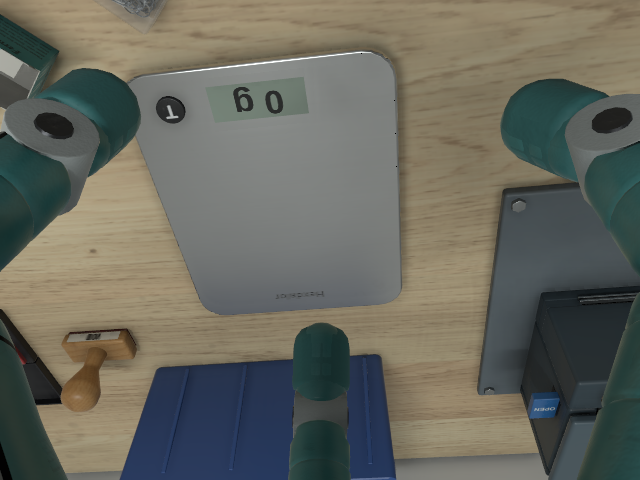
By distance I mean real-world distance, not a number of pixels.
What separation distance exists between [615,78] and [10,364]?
370 millimetres

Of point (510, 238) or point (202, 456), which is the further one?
point (202, 456)

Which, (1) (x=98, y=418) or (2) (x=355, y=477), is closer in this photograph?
(2) (x=355, y=477)

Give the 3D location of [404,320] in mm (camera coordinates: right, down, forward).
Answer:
(77, 74, 490)

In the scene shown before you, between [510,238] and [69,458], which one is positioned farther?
[69,458]

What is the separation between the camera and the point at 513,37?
31.8cm

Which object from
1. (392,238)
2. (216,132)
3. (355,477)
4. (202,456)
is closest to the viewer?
(216,132)

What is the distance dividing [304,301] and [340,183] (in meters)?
0.124

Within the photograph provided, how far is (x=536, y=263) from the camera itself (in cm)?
42.6

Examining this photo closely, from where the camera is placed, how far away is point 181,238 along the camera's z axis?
403mm

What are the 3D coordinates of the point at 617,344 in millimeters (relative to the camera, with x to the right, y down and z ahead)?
(223, 78, 400)

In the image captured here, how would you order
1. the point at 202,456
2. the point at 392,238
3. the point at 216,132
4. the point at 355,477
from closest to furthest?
the point at 216,132 → the point at 392,238 → the point at 355,477 → the point at 202,456

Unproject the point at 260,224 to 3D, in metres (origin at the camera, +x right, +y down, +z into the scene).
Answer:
(-0.044, -0.011, 0.393)

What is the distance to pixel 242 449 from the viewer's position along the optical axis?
46.0 cm

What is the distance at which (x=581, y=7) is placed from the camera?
0.306m

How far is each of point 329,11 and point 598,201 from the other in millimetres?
266

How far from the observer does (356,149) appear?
35.0 cm

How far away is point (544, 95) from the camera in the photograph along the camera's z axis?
9.3 centimetres

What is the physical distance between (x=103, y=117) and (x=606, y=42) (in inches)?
12.76

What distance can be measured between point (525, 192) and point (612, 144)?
321 millimetres

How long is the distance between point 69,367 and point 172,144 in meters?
0.318

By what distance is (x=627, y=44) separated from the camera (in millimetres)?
320

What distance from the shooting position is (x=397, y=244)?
1.326ft
